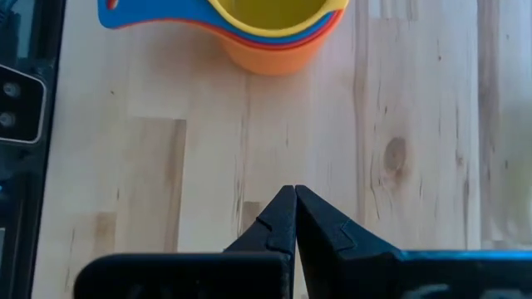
Hey, is the orange cup at x=270, y=62 within 200 mm of your fingertips right now? -> yes
